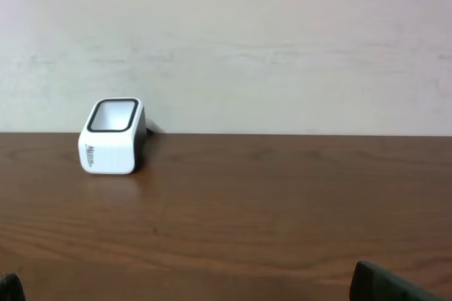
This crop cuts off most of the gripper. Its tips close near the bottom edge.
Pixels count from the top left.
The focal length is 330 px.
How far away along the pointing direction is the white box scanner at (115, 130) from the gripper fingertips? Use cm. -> 39.4
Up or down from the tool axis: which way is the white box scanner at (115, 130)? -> down
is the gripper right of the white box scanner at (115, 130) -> Yes.
